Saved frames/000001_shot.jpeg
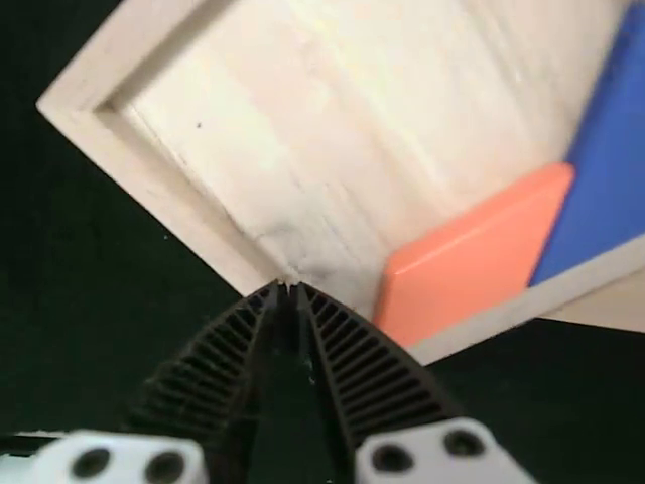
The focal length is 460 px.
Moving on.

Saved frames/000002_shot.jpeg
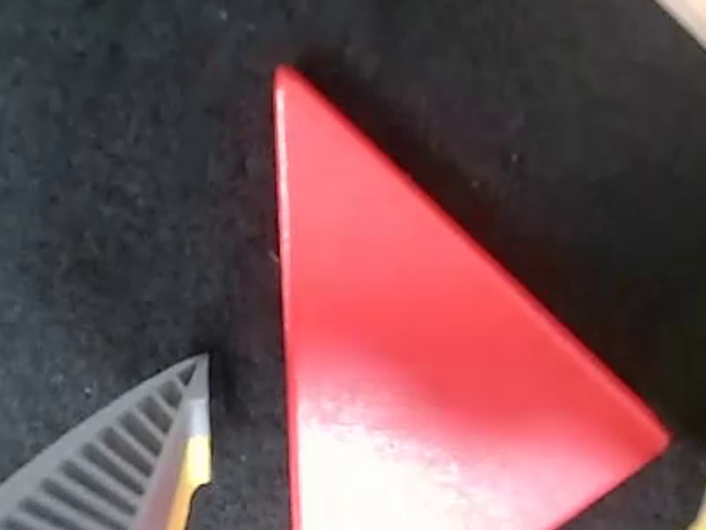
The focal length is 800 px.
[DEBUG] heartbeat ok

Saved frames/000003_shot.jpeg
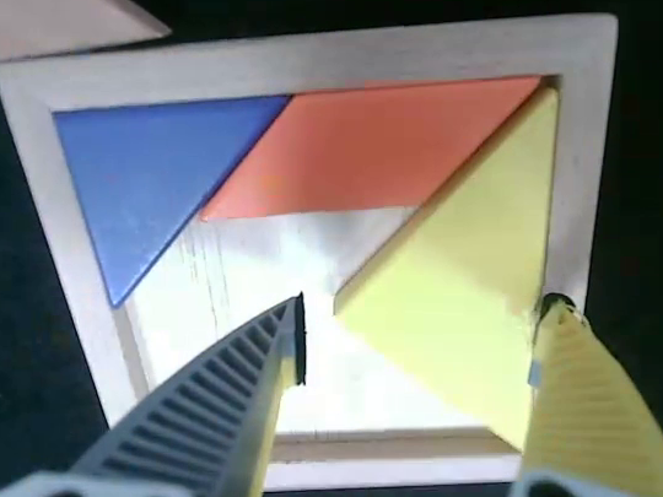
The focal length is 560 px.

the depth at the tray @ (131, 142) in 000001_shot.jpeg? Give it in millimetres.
Roughly 119 mm.
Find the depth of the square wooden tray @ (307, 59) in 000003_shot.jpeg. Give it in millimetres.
I'd say 102 mm.
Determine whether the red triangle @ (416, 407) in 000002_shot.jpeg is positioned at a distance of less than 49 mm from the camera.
no
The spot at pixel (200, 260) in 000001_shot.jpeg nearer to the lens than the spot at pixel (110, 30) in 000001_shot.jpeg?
no
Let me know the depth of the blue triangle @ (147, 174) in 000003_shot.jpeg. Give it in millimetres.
116 mm.
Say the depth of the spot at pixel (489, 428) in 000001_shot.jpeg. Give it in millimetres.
It's 168 mm away.
